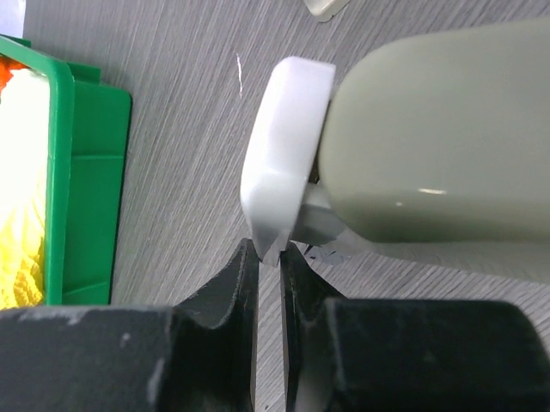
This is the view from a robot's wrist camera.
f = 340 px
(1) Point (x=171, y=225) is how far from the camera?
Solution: approximately 10.2 inches
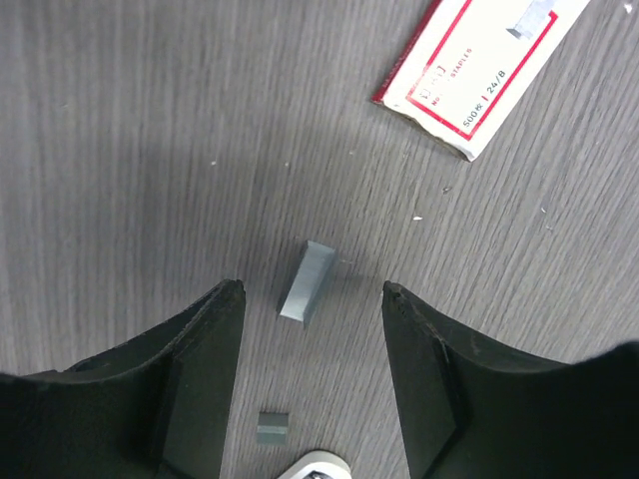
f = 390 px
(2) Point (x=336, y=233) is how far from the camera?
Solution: approximately 6.0 inches
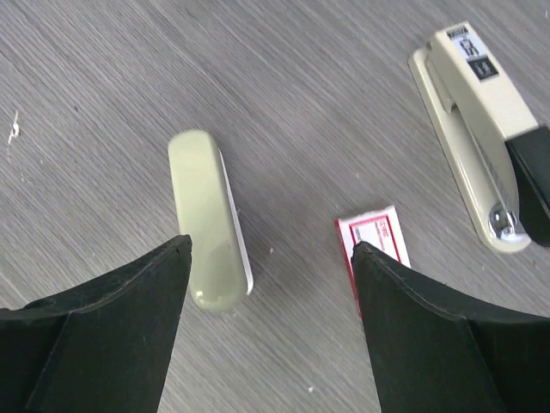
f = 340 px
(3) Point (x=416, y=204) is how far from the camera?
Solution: approximately 9.1 inches
